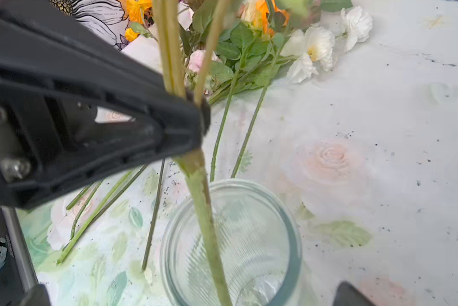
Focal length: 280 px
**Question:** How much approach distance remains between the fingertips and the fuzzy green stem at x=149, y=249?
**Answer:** Roughly 8.0 in.

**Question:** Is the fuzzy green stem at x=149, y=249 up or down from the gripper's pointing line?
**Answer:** It's down in the gripper's frame.

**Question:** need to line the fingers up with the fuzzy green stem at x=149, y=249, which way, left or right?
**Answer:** I'm going with left.

